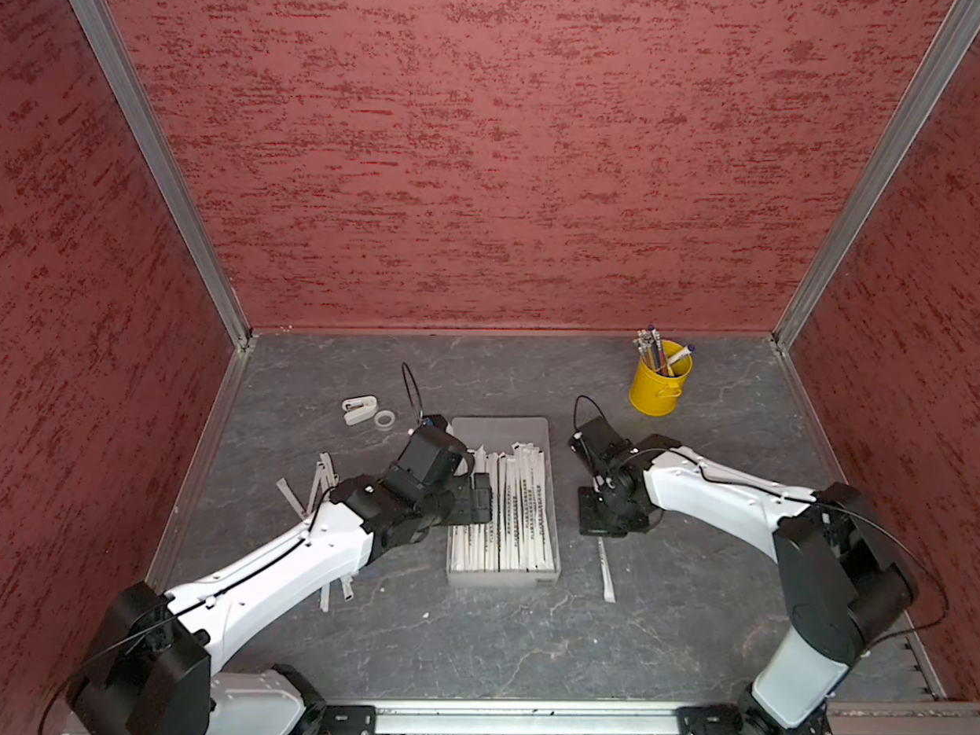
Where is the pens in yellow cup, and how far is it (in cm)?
(647, 342), 97.7 cm
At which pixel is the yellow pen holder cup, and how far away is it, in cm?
(652, 393), 105.1 cm
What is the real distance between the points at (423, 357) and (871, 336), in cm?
83.5
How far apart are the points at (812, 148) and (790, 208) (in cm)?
11.4
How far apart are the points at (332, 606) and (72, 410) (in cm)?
45.3
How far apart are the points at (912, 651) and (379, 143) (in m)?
1.15
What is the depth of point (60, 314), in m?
0.74
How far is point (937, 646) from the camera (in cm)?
85.6
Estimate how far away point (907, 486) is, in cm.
92.3
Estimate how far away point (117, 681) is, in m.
0.43
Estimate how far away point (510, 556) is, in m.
0.91
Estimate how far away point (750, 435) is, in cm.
108.0
